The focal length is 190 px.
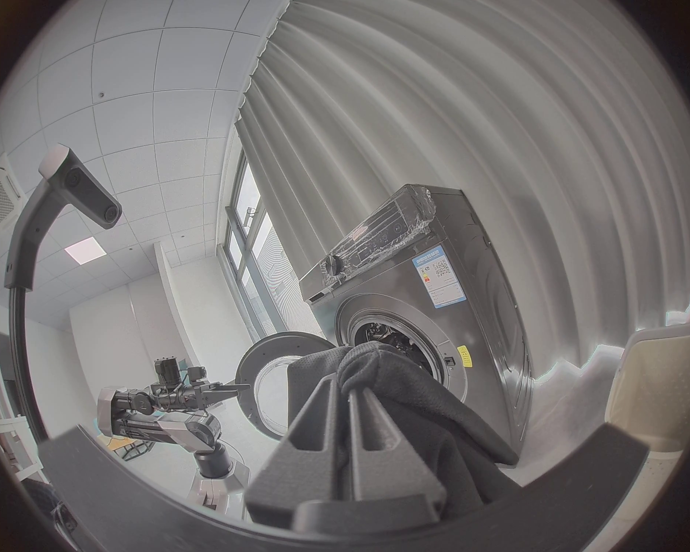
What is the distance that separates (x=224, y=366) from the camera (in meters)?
3.029

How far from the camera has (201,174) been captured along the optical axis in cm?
196.8

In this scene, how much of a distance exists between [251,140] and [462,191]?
1769 mm

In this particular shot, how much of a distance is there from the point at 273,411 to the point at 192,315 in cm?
367.2

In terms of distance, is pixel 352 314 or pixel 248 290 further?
pixel 248 290

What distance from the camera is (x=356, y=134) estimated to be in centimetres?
84.2

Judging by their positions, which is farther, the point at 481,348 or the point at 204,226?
the point at 204,226

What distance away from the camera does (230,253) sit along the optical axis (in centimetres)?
361.1

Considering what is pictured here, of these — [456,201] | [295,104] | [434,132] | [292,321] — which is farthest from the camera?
[292,321]

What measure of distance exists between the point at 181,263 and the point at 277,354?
431.4 centimetres

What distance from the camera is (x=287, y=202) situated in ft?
4.244

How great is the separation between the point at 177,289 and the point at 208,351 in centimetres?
141.1

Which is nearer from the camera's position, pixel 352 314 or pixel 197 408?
pixel 197 408

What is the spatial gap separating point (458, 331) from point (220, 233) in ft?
13.747

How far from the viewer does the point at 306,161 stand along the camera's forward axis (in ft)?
3.437

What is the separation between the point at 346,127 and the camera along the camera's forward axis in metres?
0.883

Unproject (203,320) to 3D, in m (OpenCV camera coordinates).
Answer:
(-2.766, 0.863, 3.145)

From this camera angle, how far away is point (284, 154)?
1.174m

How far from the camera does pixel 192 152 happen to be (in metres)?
1.613

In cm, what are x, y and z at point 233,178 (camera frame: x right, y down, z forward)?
(-164.9, -145.7, 239.6)

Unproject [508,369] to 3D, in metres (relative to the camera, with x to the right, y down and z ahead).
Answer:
(0.371, 0.210, 0.322)

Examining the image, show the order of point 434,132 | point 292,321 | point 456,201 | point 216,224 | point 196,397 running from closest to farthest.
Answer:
1. point 196,397
2. point 456,201
3. point 434,132
4. point 292,321
5. point 216,224

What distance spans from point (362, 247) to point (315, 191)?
2.765 ft
